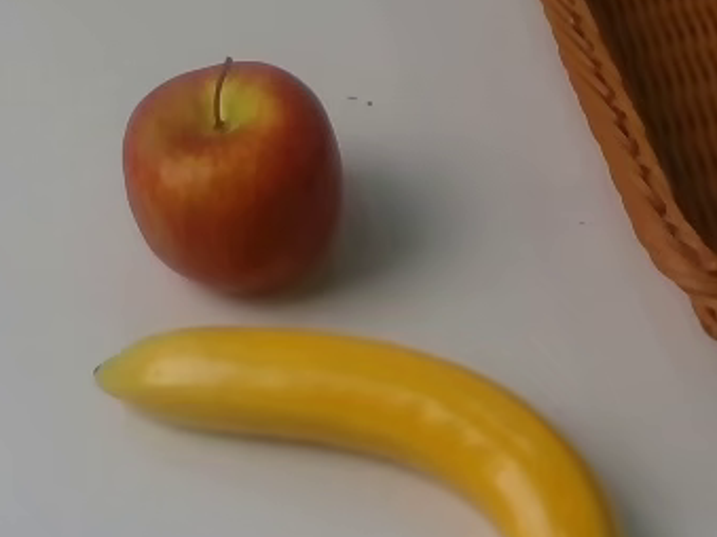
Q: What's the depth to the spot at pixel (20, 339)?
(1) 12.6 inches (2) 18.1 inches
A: 2
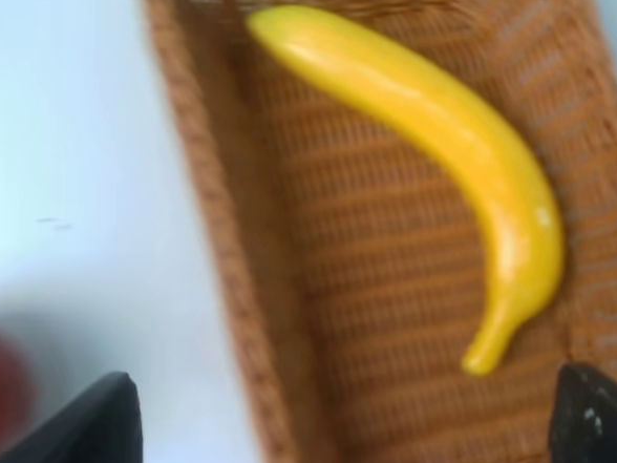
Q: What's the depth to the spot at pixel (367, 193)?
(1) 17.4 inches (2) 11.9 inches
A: 2
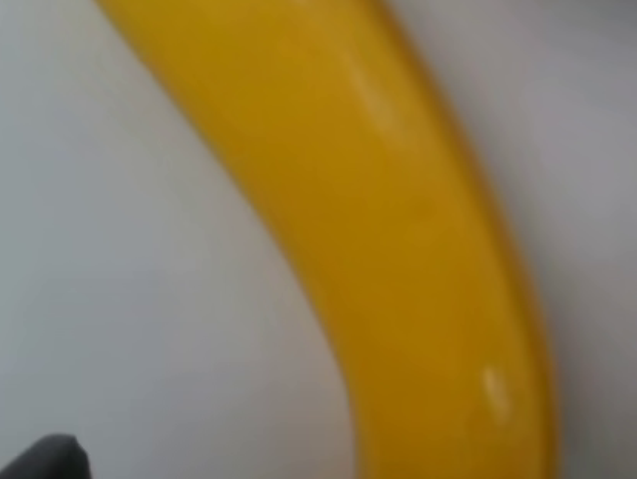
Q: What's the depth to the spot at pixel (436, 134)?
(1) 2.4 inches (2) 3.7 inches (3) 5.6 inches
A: 3
